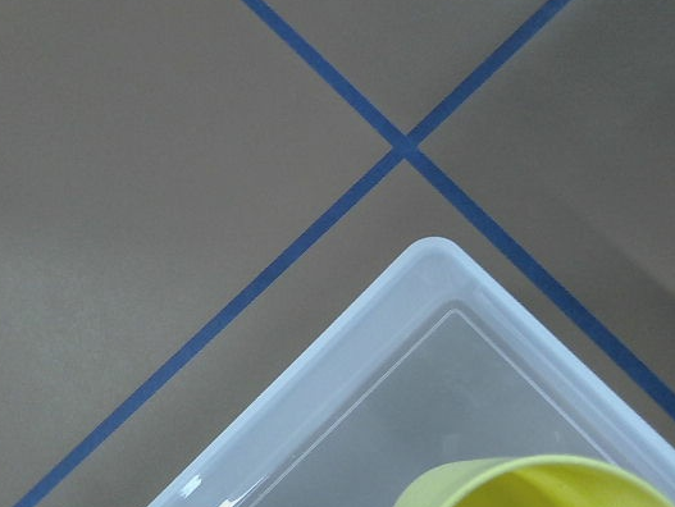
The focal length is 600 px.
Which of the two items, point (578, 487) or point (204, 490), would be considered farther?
point (204, 490)

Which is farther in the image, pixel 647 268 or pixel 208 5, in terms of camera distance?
pixel 208 5

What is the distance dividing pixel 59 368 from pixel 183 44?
238 millimetres

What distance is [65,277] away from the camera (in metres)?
0.412

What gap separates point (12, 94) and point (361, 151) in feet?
0.920

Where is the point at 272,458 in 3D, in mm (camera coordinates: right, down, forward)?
(-37, 117, 335)

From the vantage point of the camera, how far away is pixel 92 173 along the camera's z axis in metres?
0.424

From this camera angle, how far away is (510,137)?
0.348 metres

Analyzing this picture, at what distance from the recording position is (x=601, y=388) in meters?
0.216

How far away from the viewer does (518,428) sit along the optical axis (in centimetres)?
31.2

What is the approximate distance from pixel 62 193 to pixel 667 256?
0.390 metres

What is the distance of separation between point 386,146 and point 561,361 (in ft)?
0.612

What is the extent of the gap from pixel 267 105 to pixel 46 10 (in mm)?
209

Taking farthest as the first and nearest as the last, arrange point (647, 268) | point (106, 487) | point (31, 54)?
point (31, 54)
point (106, 487)
point (647, 268)

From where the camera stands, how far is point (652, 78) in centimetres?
33.3

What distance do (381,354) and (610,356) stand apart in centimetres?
12.1

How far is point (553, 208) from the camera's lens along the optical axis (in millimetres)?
333

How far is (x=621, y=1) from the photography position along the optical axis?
346mm

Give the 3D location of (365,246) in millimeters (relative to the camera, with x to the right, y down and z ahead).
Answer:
(17, -4, 358)

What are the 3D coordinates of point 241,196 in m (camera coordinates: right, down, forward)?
(-0.062, -0.037, 0.388)

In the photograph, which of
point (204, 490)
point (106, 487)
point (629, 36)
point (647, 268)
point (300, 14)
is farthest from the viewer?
point (300, 14)

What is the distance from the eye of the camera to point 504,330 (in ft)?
1.058

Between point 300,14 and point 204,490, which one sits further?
point 300,14
